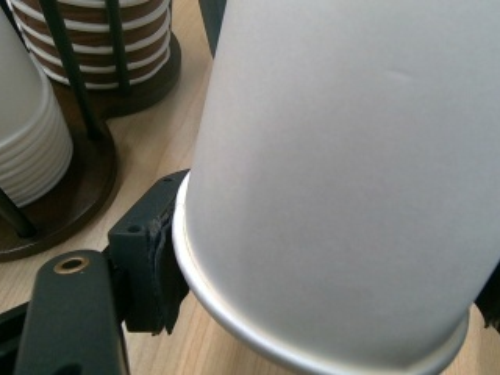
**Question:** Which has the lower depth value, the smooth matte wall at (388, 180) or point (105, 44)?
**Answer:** The smooth matte wall at (388, 180).

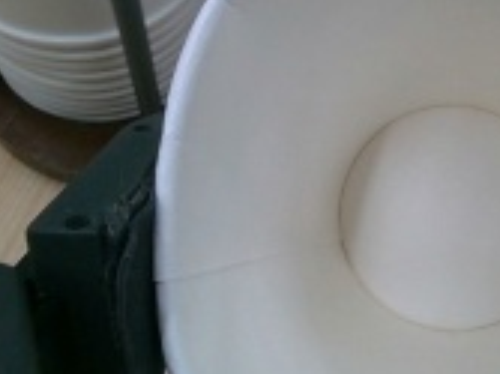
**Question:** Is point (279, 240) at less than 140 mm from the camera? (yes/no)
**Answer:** Yes.

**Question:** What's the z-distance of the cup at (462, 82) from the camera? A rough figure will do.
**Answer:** 99 mm.

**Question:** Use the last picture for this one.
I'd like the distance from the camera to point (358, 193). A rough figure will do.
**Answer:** 120 mm.

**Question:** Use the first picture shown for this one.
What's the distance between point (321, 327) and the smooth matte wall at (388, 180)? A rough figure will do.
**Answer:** 29 mm.

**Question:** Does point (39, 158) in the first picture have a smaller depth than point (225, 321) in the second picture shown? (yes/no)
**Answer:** No.

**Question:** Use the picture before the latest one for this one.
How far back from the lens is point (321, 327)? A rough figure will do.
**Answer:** 59 mm.

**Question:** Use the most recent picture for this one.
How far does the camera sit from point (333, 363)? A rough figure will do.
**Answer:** 93 mm.

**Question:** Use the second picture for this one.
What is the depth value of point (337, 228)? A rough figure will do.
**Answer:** 119 mm.

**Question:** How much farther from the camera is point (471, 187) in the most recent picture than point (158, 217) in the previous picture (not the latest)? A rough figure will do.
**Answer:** 38 mm.

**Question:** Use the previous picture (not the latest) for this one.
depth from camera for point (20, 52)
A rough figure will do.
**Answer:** 148 mm.

